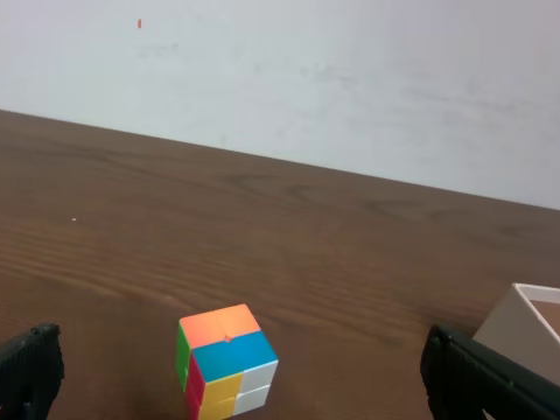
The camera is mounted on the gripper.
Prompt: From the camera, how far is the cube at (225, 362)?
Response: 22.3 cm

Prompt: The cube at (225, 362) - up or down from the gripper axis in the wrist image?
Response: down

Prompt: Work out how far left or right the cube at (225, 362) is from the claw.
Response: left: 0.6 cm

